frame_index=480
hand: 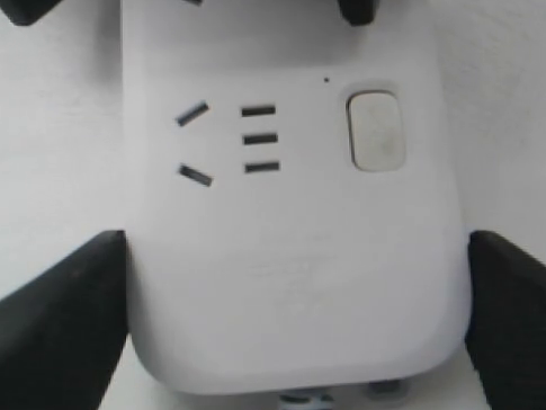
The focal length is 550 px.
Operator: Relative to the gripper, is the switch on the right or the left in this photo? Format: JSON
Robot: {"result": "right"}
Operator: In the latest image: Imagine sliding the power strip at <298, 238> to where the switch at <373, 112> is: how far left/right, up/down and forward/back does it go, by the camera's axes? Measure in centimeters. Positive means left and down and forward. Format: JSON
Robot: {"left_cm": -1.5, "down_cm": -2.5, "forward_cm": 0.6}
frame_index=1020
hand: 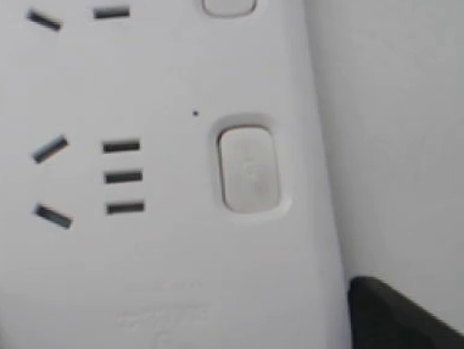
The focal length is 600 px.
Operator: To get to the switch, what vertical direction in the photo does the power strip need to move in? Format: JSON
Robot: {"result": "up"}
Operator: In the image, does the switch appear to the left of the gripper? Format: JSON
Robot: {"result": false}
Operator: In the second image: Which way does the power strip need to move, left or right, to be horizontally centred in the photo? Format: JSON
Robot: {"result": "right"}
